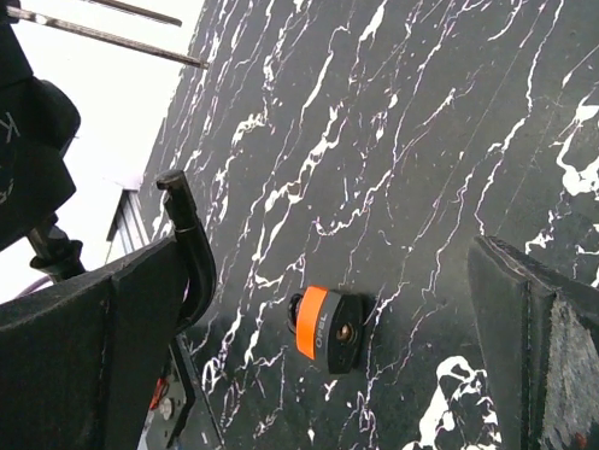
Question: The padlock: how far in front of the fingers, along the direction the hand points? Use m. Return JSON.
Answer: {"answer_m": 0.035}

